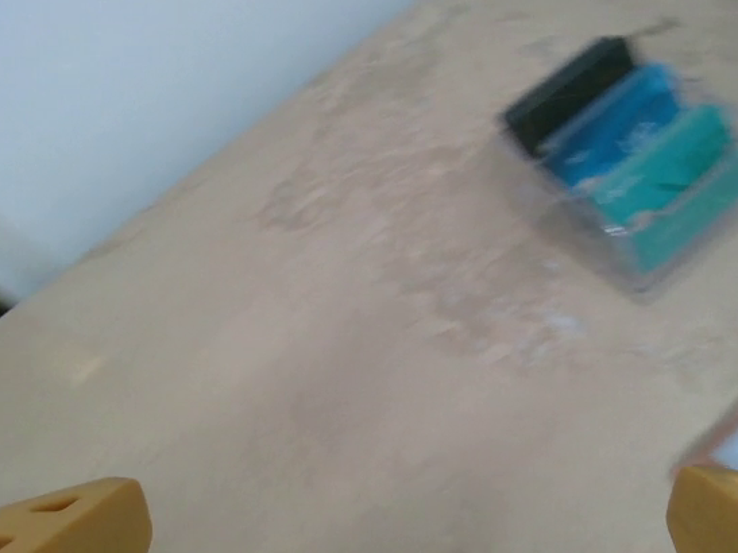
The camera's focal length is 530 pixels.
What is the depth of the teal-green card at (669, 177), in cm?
30.7
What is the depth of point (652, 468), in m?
0.247
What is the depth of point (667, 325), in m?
0.283
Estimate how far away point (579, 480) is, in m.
0.255
